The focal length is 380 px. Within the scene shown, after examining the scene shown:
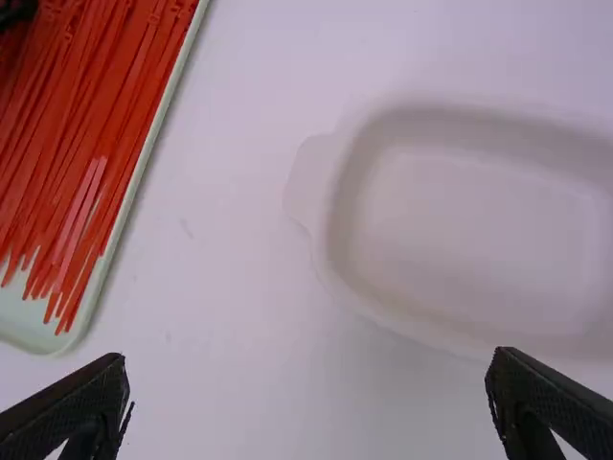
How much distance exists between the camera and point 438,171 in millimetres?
255

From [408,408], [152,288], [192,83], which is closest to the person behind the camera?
[408,408]

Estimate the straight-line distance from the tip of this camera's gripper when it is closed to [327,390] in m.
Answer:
0.164

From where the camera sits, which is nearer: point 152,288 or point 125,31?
point 152,288

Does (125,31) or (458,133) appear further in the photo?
(125,31)

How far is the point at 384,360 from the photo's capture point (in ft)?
0.789

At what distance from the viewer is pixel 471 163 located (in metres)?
0.252

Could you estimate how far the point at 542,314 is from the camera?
8.92 inches

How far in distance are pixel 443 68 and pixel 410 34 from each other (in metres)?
0.039

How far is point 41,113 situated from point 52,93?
0.065 feet

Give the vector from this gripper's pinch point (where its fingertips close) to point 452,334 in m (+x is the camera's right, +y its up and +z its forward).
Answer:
(0.080, -0.021, 0.112)

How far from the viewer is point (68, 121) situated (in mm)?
315

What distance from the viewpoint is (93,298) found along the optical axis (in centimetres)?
28.2

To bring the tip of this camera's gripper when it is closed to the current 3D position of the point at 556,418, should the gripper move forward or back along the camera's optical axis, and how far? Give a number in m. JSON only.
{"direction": "back", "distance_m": 0.024}

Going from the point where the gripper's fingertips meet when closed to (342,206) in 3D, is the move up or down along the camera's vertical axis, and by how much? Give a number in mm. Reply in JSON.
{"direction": "up", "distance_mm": 53}

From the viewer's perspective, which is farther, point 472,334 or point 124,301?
point 124,301

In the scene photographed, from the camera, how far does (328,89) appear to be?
28.4 cm

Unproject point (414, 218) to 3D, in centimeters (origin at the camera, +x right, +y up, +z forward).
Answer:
(7.1, 1.1, 25.2)

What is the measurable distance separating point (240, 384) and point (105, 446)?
0.588 feet

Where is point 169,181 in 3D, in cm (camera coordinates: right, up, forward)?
(-10.9, 4.1, 29.4)

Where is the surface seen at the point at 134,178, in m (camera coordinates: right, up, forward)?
(-0.135, 0.043, 0.291)

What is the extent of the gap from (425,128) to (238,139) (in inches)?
5.43

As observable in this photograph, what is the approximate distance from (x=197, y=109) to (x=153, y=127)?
0.123 feet

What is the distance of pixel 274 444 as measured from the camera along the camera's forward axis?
9.59 inches

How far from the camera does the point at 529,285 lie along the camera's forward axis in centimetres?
23.1

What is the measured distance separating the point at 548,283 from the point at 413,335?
0.098 metres

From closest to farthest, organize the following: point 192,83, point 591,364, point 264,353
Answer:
point 591,364 < point 264,353 < point 192,83
